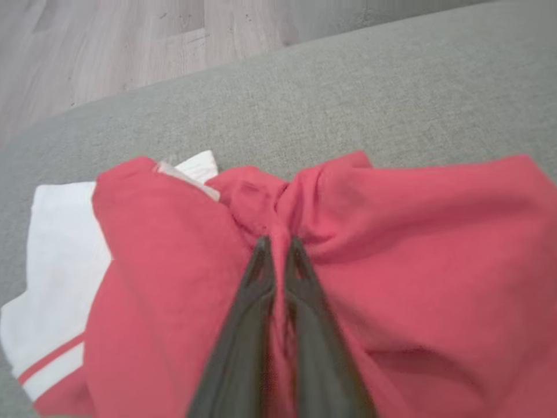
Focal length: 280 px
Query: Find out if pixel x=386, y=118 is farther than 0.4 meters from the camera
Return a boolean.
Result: False
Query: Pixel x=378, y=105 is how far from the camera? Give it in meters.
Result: 0.187
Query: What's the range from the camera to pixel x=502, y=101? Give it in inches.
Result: 6.7
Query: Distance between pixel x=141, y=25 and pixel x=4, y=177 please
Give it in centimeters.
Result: 109.8
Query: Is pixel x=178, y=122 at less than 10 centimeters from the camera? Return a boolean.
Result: False
